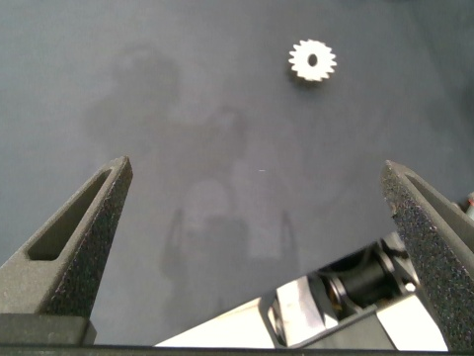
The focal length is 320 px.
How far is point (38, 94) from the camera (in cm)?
32.5
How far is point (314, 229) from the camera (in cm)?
33.0
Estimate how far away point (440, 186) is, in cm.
34.3
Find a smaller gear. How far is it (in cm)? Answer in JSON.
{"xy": [313, 55], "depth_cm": 32.5}
